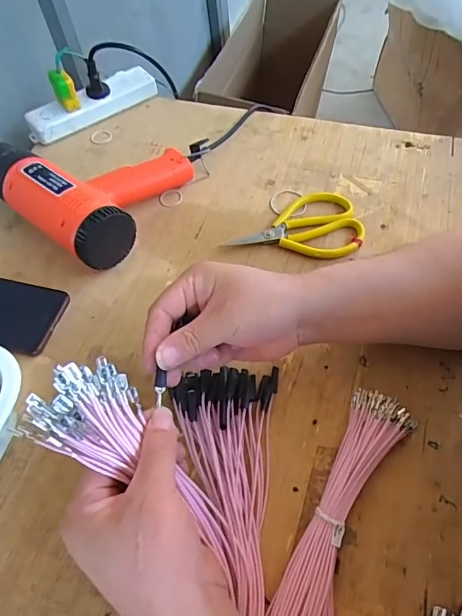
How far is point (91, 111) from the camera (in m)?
0.620
